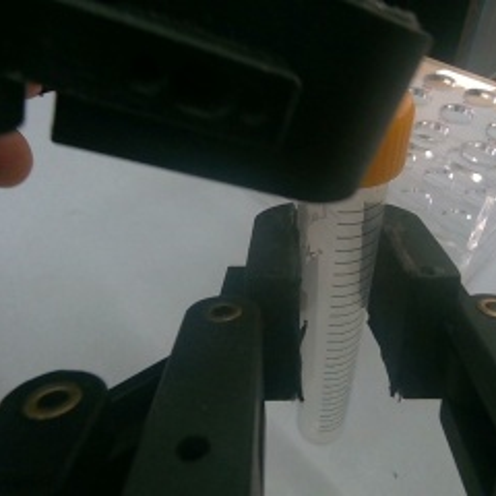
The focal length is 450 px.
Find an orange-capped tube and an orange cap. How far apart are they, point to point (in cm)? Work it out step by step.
Orange-capped tube: at (339, 226), depth ≈ 8.0 cm
Orange cap: at (385, 168), depth ≈ 6.9 cm
Offset across the image ≈ 1.0 cm
Depth offset = 8.0 - 6.9 = 1.1 cm
Total distance = √(offset across the image² + depth offset²) = √(1.0² + 1.1²) = 1.5 cm
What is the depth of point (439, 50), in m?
1.346
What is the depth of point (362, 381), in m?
0.191
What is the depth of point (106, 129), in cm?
4.7
